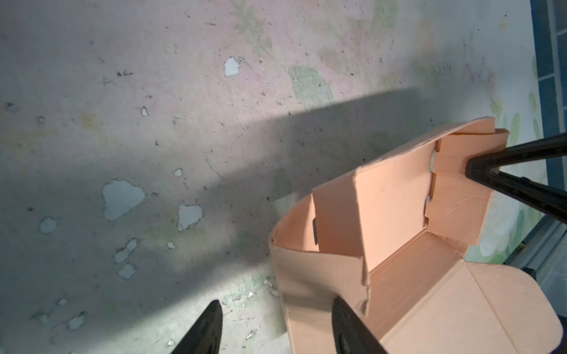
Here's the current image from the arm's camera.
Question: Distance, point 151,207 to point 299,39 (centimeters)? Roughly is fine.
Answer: 15 cm.

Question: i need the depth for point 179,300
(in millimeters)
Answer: 122 mm.

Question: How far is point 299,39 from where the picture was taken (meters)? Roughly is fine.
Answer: 0.15 m.

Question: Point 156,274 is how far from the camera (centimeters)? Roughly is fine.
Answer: 12 cm.

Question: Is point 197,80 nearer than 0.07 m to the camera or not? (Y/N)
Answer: N.

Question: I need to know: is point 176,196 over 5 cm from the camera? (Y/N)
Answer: Y.

